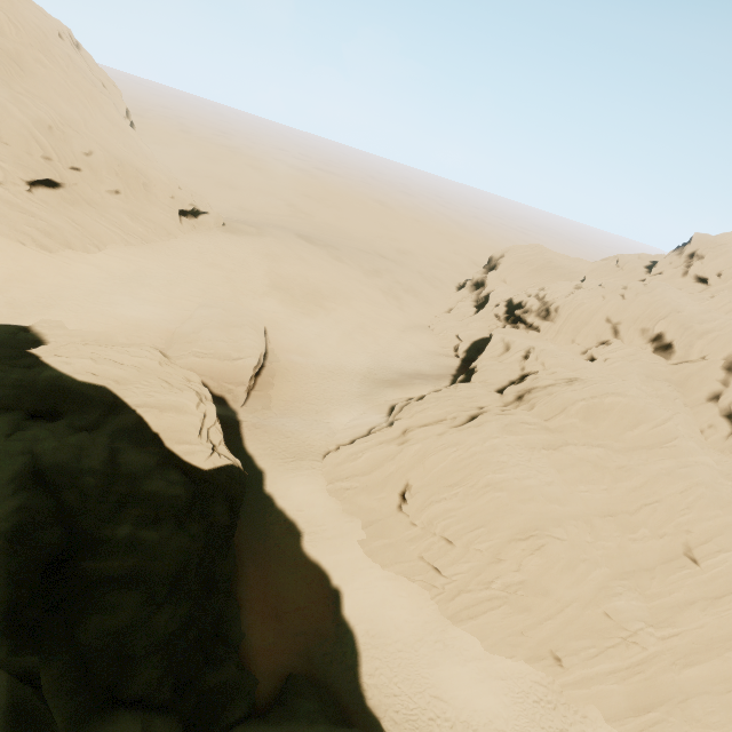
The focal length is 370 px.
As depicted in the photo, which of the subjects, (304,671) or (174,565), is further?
(304,671)

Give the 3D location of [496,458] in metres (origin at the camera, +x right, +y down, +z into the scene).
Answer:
(8.92, 6.27, 24.92)

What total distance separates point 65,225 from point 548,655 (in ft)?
186

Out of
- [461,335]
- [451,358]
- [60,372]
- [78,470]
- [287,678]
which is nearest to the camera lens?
[78,470]

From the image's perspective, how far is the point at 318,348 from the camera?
43.3m

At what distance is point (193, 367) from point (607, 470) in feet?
110

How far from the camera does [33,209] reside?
36219 millimetres

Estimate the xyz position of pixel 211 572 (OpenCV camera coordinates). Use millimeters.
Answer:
(-7417, 9880, 17516)

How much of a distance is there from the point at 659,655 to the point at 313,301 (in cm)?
4520

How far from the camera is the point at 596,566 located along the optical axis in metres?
24.5

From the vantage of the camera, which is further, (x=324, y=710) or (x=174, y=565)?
(x=324, y=710)

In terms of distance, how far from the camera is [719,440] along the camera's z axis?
33125 mm

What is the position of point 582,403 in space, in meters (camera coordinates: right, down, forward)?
(16.29, 2.79, 27.52)

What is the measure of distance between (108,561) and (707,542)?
119ft

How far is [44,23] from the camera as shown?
38.8m

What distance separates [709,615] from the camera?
23656 mm

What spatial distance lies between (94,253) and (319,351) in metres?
25.8

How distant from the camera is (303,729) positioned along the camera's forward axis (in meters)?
17.5

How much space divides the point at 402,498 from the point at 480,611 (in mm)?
8996

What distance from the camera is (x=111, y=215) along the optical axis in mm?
41438

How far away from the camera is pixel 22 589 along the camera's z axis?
12320 millimetres

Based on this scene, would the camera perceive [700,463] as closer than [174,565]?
No

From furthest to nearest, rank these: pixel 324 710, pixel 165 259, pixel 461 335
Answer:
pixel 461 335 → pixel 165 259 → pixel 324 710
